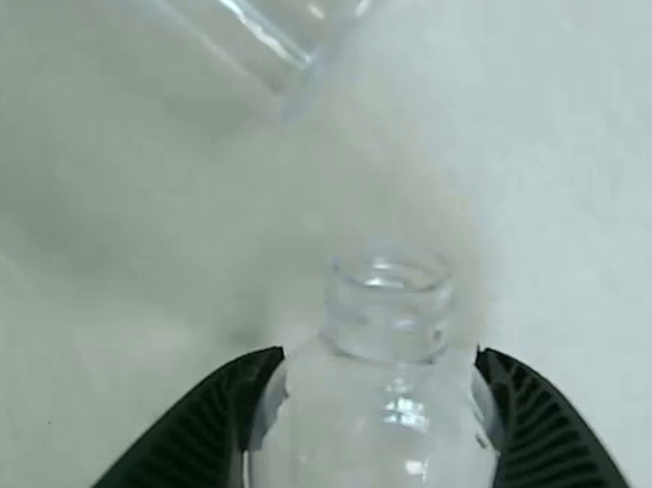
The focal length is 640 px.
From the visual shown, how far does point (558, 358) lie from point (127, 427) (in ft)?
0.295

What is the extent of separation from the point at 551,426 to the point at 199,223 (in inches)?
2.76

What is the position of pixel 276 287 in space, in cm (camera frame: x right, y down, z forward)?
(-0.9, 0.8, 12.2)

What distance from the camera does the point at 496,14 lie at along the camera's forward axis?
10.3 cm

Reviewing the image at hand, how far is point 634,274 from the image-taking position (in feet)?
0.381

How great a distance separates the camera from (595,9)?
10.2 cm

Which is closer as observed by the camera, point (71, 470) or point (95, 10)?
point (95, 10)

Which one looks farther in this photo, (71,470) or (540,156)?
(71,470)

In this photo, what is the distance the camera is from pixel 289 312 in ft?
0.404

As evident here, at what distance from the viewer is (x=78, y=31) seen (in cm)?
10.8

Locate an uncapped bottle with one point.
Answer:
(382,436)

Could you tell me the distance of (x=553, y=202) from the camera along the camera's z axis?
11.3 centimetres

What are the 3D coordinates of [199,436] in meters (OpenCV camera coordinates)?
(-0.020, 0.030, 0.099)

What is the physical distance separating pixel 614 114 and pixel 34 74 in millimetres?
97

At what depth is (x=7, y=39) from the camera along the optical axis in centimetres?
10.9

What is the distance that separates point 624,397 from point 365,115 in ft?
0.251

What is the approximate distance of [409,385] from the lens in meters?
0.120

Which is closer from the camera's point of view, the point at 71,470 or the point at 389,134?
the point at 389,134
